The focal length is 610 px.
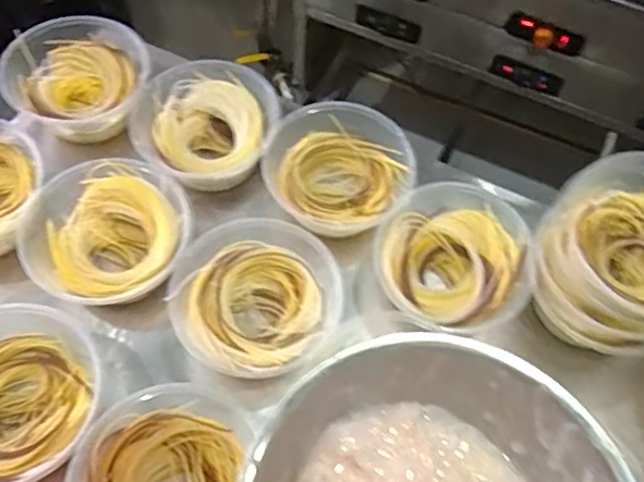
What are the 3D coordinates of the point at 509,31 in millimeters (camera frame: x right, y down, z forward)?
(341, -383, 1119)

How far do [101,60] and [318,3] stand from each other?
634 mm

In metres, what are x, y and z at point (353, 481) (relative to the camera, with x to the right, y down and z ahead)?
(0.025, 0.189, 0.477)

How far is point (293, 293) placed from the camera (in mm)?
650

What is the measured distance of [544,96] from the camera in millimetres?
1214

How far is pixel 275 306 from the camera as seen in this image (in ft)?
2.153

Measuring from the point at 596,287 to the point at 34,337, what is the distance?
0.532 meters

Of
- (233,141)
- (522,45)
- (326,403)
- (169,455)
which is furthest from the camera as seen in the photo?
(522,45)

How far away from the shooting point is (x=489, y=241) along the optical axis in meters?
0.665

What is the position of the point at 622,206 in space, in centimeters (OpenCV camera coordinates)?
(29.1, -3.4, 59.4)

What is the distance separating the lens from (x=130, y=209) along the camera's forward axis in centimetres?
66.7

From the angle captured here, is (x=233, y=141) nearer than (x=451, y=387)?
No

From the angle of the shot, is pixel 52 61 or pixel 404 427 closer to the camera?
pixel 404 427

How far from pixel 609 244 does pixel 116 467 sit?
19.60 inches

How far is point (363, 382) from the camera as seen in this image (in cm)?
47.8

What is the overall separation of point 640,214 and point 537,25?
0.619 metres

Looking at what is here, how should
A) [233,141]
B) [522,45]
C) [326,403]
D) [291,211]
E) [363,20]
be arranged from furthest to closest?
1. [363,20]
2. [522,45]
3. [233,141]
4. [291,211]
5. [326,403]

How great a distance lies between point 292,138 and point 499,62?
2.096 feet

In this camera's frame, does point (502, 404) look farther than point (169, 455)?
No

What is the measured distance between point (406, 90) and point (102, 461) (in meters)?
1.525

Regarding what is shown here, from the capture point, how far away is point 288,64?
1.486m

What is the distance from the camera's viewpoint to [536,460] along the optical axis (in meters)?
0.483

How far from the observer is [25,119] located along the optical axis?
759 millimetres
